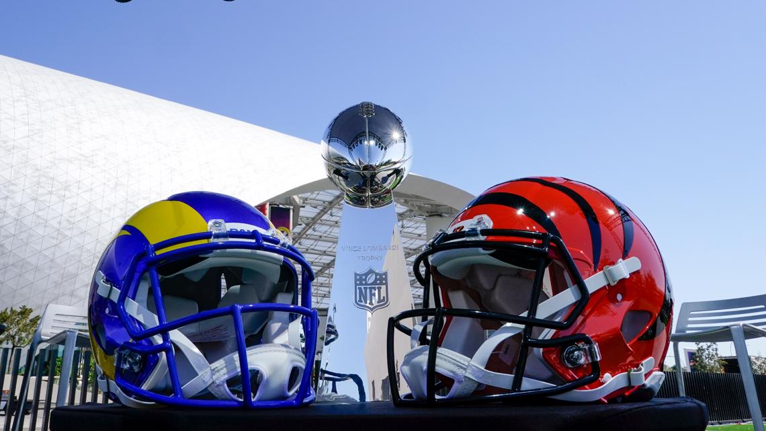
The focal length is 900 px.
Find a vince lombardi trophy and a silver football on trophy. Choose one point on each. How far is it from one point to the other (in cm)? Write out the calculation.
Vince lombardi trophy: at (364, 251), depth ≈ 162.9 cm
Silver football on trophy: at (367, 154), depth ≈ 159.7 cm
Gap across the image ≈ 17.4 cm
Depth gap = 162.9 - 159.7 = 3.2 cm
Distance = sqrt(gap across the image^2 + depth gap^2) = sqrt(17.4^2 + 3.2^2) = 17.7 cm
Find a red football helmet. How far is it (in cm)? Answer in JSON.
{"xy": [537, 301], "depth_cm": 106.7}
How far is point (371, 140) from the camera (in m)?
1.598
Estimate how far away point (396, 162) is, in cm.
162.6
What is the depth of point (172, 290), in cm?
135.8
